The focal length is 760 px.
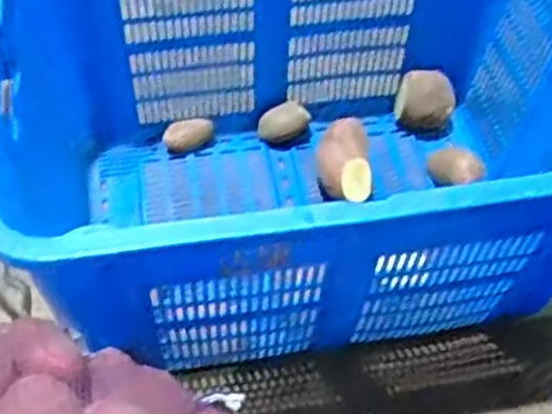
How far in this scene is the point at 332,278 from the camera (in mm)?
927

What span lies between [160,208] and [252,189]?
5.34 inches

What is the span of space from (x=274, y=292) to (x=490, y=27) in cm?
48.2

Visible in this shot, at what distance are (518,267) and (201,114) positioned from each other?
1.634 ft

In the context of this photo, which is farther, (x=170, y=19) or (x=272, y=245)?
(x=170, y=19)

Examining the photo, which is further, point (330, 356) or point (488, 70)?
point (488, 70)

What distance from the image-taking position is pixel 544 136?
0.960m

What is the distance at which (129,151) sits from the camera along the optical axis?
1100 millimetres

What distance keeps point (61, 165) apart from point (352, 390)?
49.2cm

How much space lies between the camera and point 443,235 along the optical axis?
2.938ft

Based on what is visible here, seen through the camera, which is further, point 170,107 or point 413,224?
point 170,107

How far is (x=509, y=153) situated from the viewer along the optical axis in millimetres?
1037

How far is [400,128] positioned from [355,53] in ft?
0.473

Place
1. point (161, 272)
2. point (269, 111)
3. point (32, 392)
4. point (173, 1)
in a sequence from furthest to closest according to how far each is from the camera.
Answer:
point (269, 111) → point (173, 1) → point (161, 272) → point (32, 392)

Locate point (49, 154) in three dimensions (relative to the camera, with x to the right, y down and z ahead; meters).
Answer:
(-0.307, -0.071, 1.020)

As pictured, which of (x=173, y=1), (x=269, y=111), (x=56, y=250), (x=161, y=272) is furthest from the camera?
(x=269, y=111)

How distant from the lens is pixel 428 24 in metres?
1.084

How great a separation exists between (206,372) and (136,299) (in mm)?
130

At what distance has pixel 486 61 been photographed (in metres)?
1.087

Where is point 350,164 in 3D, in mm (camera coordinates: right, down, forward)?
(101, -59, 1038)

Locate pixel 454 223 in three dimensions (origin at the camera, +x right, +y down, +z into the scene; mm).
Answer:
(207, 19, 888)

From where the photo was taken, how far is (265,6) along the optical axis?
3.432ft

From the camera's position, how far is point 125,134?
110.0 cm
